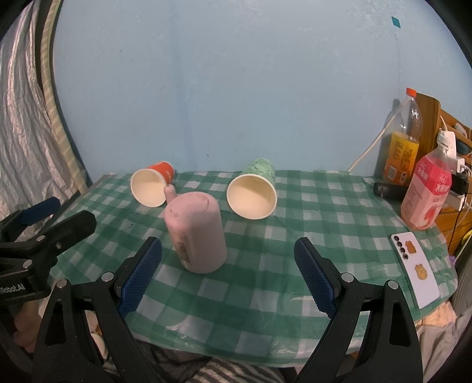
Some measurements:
[request] In the camera's view, which way would the orange paper cup @ (148, 182) need to slide to line up with the green paper cup @ (251, 194): left or right?
[reply] right
[request] Towing the pink bottle @ (192, 217) and the orange paper cup @ (148, 182) away from the lens together, is the orange paper cup @ (148, 182) the trailing one?
[reply] no
[request] If the aim is to nudge the orange paper cup @ (148, 182) so it ends up further from the green paper cup @ (251, 194), should the gripper contact the orange paper cup @ (148, 182) on its left or right side from the camera's perspective?
[reply] right
[request] If the true camera distance of the green paper cup @ (251, 194) were mistakenly recorded as the distance of the pink bottle @ (192, 217), would the recorded value for the pink bottle @ (192, 217) be too high or too low?
[reply] too high
